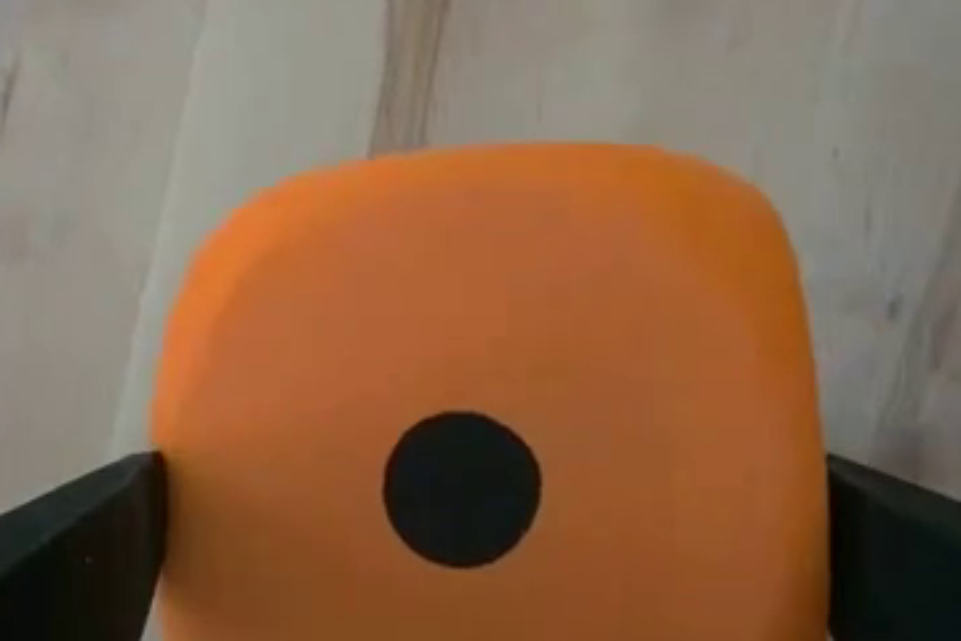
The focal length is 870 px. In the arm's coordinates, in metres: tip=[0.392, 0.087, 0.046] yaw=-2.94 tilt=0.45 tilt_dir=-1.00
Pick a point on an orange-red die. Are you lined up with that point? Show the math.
Orange-red die: pixel (476, 460)
Going straight down, the gripper lands at: (485, 483)
Offset right in the picture ≈ 0.000 m
Offset up in the picture ≈ 0.003 m
Picture right, in the arm's axes = (cos(yaw), sin(yaw)) = (cos(-2.94), sin(-2.94)) = (-0.980, -0.200)
Picture up, in the arm's axes = (-sin(yaw), cos(yaw)) = (0.200, -0.980)
Move = offset right × picture right + offset up × picture up = 0.000 × (-0.980, -0.200) + 0.003 × (0.200, -0.980) = (0.001, -0.003) m
Target = tip + move = (0.392, 0.087) + (0.001, -0.003) = (0.393, 0.084) m
Length of the move = √(0.001² + (-0.003)²) = 0.003 m
Lined up (within 0.02 m)? 0.003 < 0.02, so yes
